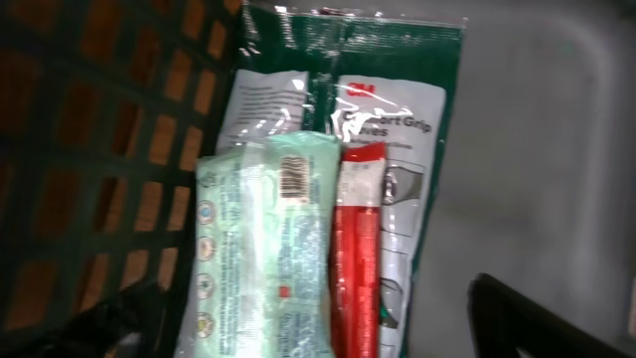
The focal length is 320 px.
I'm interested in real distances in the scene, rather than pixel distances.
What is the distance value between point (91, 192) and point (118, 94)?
4.4 centimetres

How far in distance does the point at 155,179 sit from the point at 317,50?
0.393ft

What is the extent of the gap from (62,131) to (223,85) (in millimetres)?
100

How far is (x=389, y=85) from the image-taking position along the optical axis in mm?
183

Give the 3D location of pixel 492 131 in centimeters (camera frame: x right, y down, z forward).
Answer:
(9.8, -2.7, 18.1)

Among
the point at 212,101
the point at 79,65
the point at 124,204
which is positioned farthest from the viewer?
the point at 212,101

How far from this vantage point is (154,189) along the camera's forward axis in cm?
17.0

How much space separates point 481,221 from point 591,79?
0.095 m

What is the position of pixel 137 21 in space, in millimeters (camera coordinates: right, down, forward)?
(-82, -72, 145)

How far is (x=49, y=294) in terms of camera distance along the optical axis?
0.129 meters

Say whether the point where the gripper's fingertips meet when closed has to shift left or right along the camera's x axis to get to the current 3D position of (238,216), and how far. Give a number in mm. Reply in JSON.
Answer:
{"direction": "left", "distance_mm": 40}

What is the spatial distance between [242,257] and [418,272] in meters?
0.096

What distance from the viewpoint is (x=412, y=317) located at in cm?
17.8

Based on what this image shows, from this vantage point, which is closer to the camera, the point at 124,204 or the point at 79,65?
the point at 79,65

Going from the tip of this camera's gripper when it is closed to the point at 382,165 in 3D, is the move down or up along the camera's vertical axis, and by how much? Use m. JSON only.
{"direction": "up", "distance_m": 0.041}

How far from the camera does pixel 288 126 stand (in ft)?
0.622

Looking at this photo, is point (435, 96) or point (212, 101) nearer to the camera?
point (435, 96)

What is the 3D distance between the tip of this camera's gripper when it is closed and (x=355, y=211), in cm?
7.4

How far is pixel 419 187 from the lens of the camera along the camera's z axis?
17.0cm

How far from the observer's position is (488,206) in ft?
0.583

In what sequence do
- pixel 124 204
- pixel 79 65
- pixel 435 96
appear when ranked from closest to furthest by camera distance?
1. pixel 79 65
2. pixel 124 204
3. pixel 435 96

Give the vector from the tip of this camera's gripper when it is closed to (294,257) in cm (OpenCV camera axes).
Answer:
(-1.1, 0.4, 6.3)

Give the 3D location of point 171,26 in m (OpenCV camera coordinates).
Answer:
(-0.075, -0.078, 0.162)

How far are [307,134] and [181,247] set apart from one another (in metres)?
0.102

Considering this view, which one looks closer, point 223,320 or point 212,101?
point 223,320

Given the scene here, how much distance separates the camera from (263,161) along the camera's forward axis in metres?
0.170

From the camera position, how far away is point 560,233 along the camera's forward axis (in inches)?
6.55
